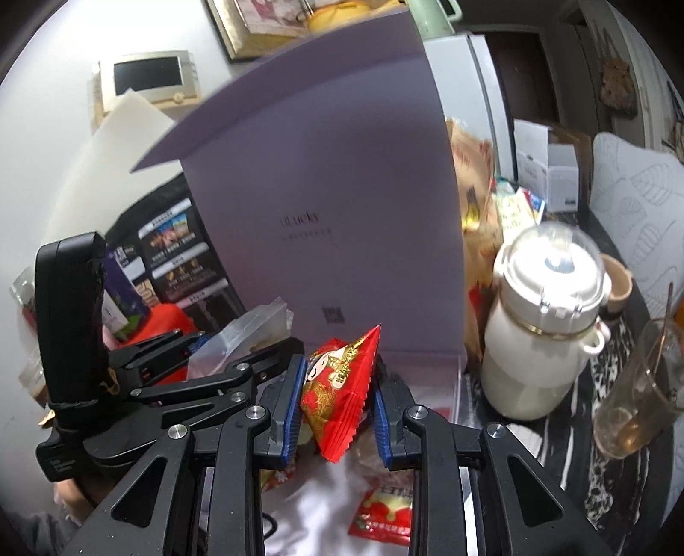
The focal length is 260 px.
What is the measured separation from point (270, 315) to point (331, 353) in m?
0.059

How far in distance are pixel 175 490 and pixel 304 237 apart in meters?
0.178

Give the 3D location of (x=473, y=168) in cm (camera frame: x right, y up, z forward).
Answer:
(8.1, 7.3, 12.8)

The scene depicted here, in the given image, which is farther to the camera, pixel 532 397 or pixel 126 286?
pixel 126 286

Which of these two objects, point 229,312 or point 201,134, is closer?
point 201,134

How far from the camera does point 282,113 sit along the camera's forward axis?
13.9 centimetres

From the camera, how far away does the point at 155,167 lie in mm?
342

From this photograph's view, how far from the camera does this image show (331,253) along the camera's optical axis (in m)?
0.193

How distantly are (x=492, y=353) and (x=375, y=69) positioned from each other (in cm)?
20.5

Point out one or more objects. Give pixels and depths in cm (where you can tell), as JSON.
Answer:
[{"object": "white box floor", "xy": [325, 505], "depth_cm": 17.9}, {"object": "glass", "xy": [641, 394]}, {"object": "white lidded jar", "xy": [547, 325], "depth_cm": 11.7}, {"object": "red sachet", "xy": [385, 513], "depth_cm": 15.4}, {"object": "red snack packet", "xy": [340, 385], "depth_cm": 8.8}]

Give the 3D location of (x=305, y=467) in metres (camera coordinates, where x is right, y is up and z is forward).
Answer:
(-0.031, -0.172, 0.215)

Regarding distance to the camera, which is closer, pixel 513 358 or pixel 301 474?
pixel 513 358

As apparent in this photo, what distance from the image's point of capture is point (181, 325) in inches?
9.38

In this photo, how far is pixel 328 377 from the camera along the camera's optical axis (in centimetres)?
9.3

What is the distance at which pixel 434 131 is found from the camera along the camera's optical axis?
118mm

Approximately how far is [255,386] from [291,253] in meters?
0.116

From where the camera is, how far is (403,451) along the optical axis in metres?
0.062

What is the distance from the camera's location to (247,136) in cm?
15.7
